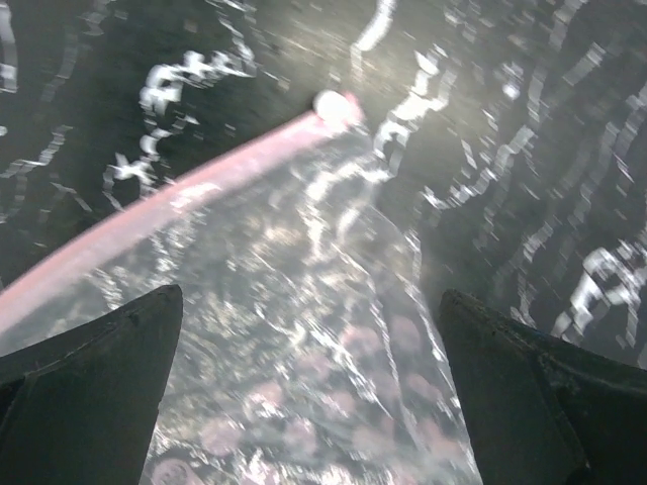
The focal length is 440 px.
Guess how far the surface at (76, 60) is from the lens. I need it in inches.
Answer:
Around 9.1 inches
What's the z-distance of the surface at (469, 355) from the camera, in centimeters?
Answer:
Around 12.3 centimeters
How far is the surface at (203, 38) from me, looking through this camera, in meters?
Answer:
Around 0.237 meters
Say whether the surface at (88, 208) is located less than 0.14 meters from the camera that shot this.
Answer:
No
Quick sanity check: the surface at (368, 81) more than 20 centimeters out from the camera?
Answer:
Yes
